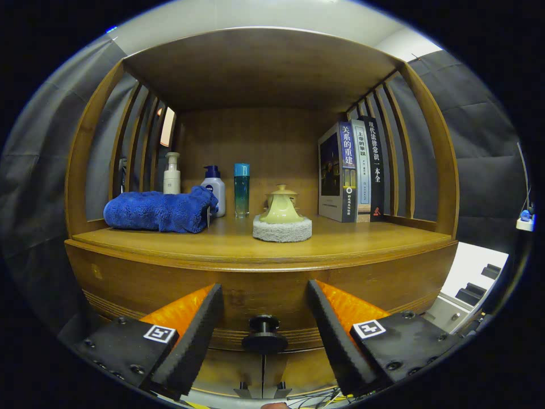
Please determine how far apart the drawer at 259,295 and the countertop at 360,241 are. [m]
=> Roughly 0.140m
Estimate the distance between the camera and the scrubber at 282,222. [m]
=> Roughly 0.225m
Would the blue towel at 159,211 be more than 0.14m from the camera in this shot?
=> Yes
